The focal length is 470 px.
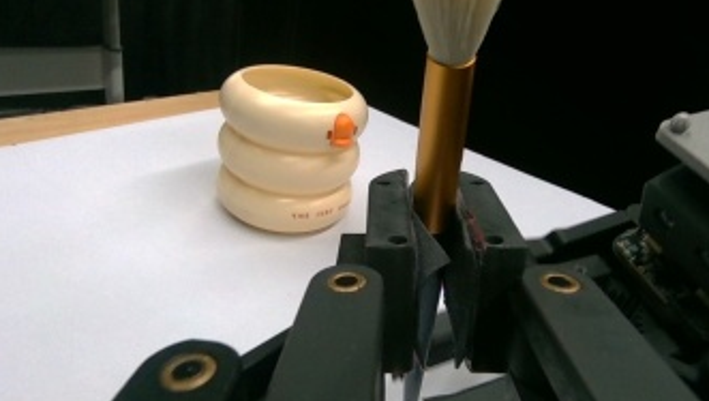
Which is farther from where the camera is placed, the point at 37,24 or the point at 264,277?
the point at 37,24

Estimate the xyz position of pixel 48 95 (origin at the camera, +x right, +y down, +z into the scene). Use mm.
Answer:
(-1039, -358, 1621)

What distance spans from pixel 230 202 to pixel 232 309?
8.9 cm

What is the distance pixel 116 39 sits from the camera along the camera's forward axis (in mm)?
1627

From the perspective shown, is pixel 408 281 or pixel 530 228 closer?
pixel 408 281

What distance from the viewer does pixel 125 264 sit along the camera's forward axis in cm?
28.5

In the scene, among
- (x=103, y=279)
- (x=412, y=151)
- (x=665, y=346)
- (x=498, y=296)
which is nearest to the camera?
(x=498, y=296)

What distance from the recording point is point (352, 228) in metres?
0.360

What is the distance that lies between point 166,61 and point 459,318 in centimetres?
204.1

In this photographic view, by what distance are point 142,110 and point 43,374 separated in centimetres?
37.4

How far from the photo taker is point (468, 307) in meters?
0.084

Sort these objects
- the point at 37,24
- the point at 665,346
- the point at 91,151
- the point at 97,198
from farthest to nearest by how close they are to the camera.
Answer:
the point at 37,24 → the point at 91,151 → the point at 97,198 → the point at 665,346

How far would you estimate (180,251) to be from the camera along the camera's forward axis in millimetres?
304

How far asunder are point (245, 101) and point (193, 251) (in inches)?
4.01

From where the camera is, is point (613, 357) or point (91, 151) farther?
point (91, 151)

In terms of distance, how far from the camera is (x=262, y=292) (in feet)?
0.934

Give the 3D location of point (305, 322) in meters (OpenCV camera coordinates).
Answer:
(-0.007, 0.017, 0.065)

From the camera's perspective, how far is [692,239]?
140 millimetres

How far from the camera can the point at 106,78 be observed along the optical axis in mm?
1691

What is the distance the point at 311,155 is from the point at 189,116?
24.3cm

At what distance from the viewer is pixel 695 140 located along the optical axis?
0.135 meters

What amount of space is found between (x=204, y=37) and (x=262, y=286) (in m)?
1.979

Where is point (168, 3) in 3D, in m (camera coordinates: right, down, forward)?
(-0.723, -0.768, 1.825)
